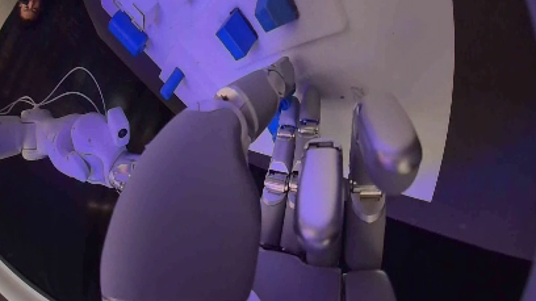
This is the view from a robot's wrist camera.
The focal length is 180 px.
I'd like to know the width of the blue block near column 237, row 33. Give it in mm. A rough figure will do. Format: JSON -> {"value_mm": 20}
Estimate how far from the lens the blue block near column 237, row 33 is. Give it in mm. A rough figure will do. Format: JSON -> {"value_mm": 108}
